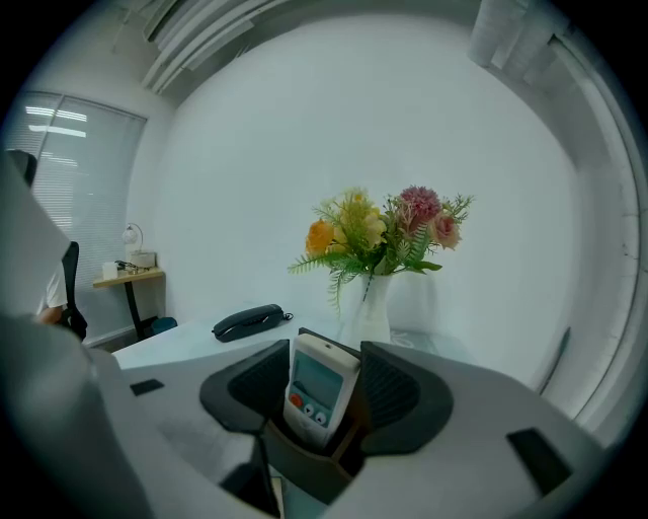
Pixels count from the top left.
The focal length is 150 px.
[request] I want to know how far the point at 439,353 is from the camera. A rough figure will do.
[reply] I'd estimate 32 cm.
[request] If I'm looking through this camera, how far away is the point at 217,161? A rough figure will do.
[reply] The camera is 61 cm from the point at 217,161.
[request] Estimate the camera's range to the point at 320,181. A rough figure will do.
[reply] The point at 320,181 sits about 45 cm away.
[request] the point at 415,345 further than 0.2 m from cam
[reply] Yes.
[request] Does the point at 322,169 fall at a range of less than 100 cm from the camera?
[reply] Yes.
